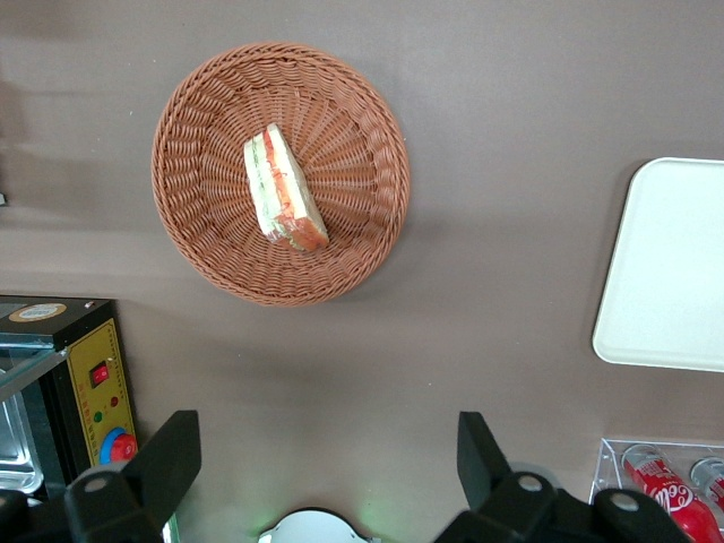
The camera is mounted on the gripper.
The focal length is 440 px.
(1) Turn this photo 90° to the right: does the red button at pixel (x=125, y=447) end up above or below the sandwich?
Solution: Above.
(2) Suppose I mirror this picture across its vertical axis. Would the red button at pixel (x=125, y=447) then appear on the right or left?
Solution: Right.
(3) Once the picture is rotated 180 degrees, which would have the larger top-origin y pixel value, the sandwich or the red button at pixel (x=125, y=447)?
Solution: The sandwich.
